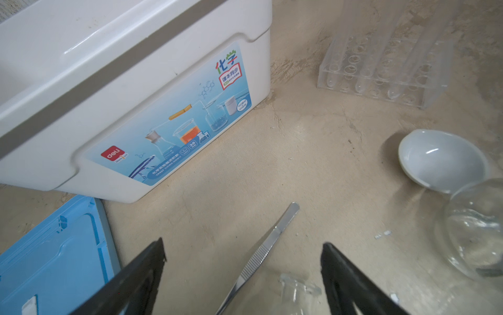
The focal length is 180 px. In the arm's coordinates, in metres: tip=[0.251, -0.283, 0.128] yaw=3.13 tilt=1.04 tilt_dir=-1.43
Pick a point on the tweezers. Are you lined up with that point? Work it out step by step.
Tweezers: pixel (261, 251)
Where the gripper would land if lowered straight down: (266, 260)
Error right in the picture ≈ -0.004 m
Error up in the picture ≈ 0.009 m
Picture right, in the arm's axes = (cos(yaw), sin(yaw)) = (cos(3.13), sin(3.13)) = (-1.000, 0.012)
Picture up, in the arm's axes = (-sin(yaw), cos(yaw)) = (-0.012, -1.000)
Move = error right × picture right + error up × picture up = -0.004 × (-1.000, 0.012) + 0.009 × (-0.012, -1.000) = (0.004, -0.009) m
Target = tip + move = (0.251, -0.283) + (0.004, -0.009) = (0.255, -0.292) m
Length of the move = √(0.004² + (-0.009)²) = 0.010 m
Lined up (within 0.02 m)? 0.010 < 0.02, so yes
